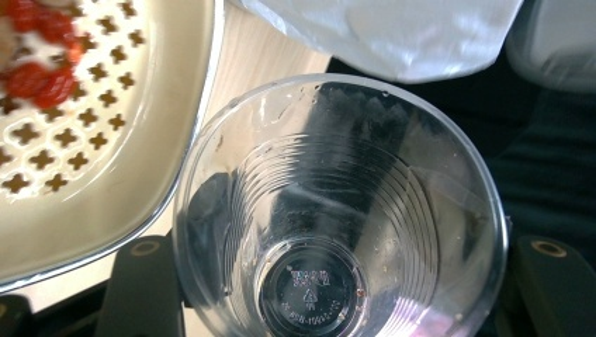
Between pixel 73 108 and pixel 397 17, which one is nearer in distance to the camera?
pixel 73 108

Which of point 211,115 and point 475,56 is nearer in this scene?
point 475,56

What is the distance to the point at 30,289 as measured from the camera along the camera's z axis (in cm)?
22.6

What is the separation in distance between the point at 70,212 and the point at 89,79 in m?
0.055

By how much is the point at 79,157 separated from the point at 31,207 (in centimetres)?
2.4

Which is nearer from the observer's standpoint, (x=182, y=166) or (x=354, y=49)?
(x=182, y=166)

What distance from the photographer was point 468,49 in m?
0.192

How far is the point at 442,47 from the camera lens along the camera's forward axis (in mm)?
198

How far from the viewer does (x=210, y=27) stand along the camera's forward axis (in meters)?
0.133

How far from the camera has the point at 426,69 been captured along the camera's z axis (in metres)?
0.225

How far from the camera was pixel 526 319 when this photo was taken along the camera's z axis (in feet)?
0.211

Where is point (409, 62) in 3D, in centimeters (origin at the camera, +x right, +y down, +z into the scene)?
(8.2, -7.7, 22.3)

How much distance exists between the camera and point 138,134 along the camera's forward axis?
0.145m

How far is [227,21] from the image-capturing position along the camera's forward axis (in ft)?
1.008

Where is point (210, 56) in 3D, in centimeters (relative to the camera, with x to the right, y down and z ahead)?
(-4.0, -5.1, 13.8)

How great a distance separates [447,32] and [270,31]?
0.787 ft

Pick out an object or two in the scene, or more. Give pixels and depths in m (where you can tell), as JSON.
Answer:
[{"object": "bowl", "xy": [106, 183], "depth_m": 0.137}, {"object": "cup", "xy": [338, 211]}]

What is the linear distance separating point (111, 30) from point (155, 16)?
2.0 centimetres
